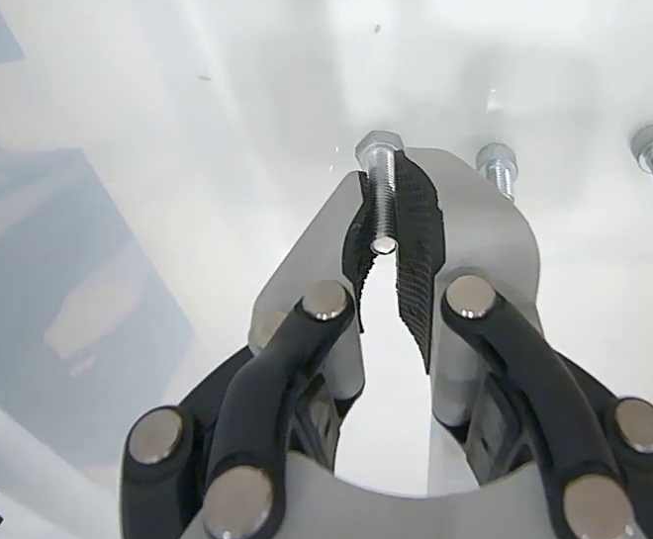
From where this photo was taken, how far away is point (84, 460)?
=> roughly 4.3 in
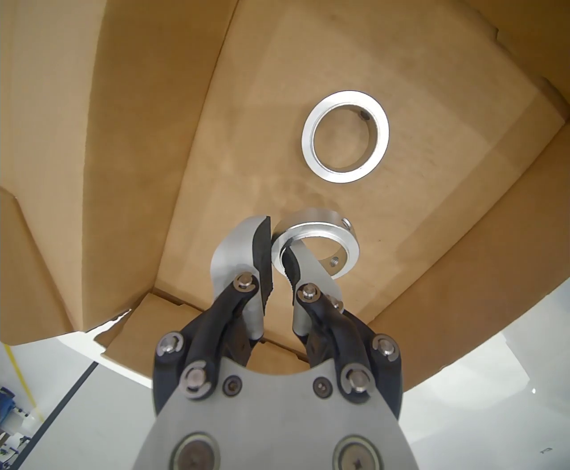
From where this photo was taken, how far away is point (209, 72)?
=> roughly 4.8 in
